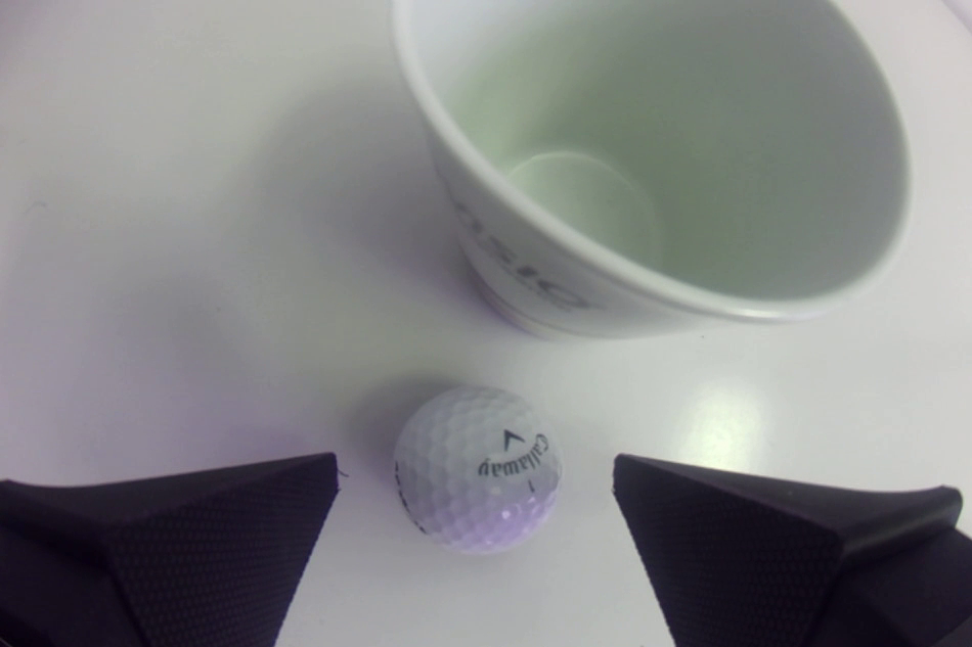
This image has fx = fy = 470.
**Say the depth of the table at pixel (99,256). Report lengths in inches.**
5.6

**What depth does the camera see the white golf ball at, in inches?**
3.8

**Please work out how wide the white golf ball is. Report lengths in inches.**
1.5

